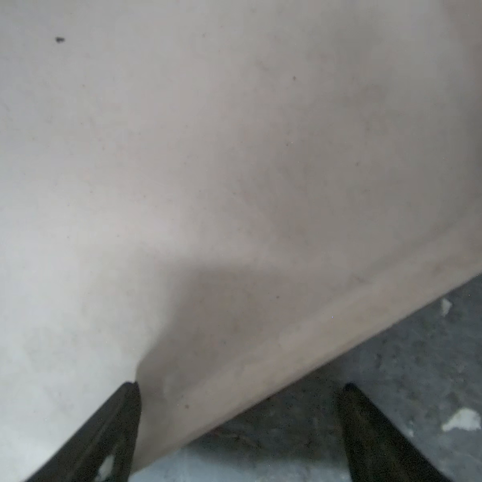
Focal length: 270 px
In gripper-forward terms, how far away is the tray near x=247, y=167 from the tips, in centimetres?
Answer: 3.0
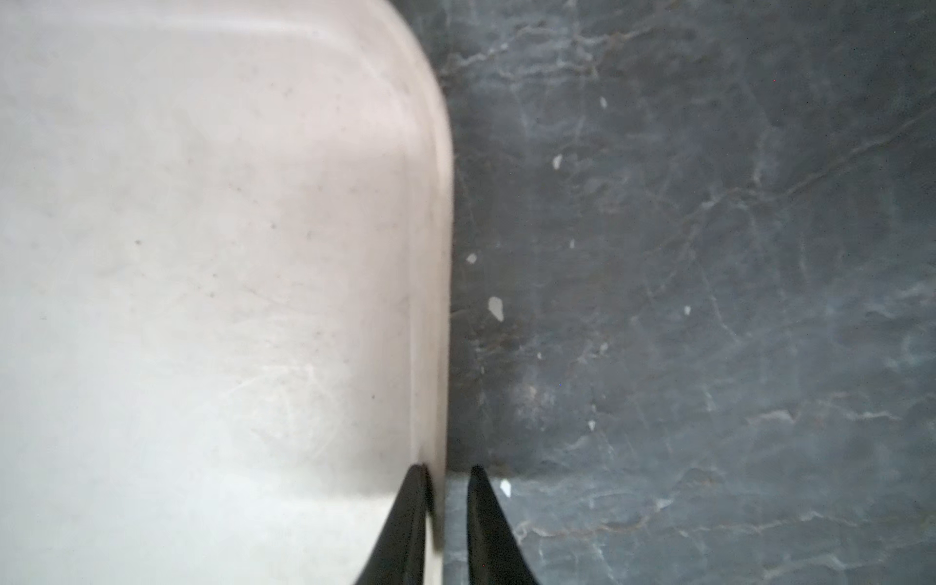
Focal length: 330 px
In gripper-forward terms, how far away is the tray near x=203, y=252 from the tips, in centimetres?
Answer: 1.2
